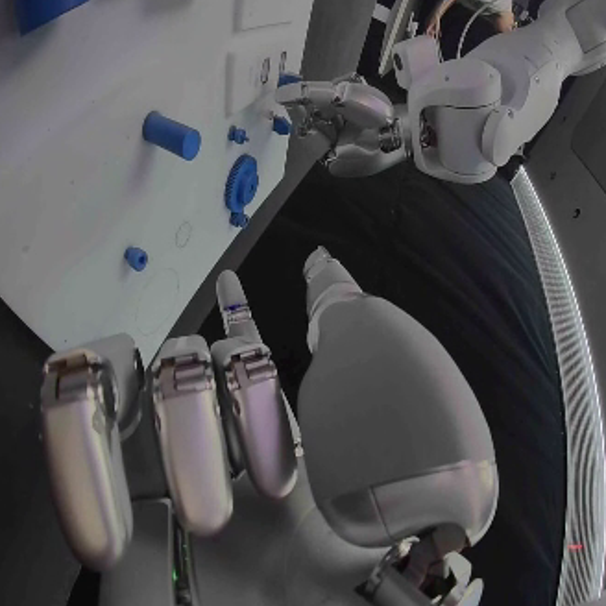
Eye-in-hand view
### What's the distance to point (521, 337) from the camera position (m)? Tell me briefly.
From the lens, point (521, 337) is about 1.092 m away.

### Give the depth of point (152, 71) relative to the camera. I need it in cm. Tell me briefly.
The z-distance from the camera to point (152, 71) is 11.0 cm.

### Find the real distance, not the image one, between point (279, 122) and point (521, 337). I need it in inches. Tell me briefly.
The direct distance between point (279, 122) and point (521, 337) works out to 61.4 in.

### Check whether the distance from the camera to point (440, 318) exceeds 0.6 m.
yes

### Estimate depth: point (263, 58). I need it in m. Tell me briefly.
The range from the camera to point (263, 58) is 0.205 m.

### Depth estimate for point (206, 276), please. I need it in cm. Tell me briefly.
Point (206, 276) appears at a camera distance of 31.8 cm.

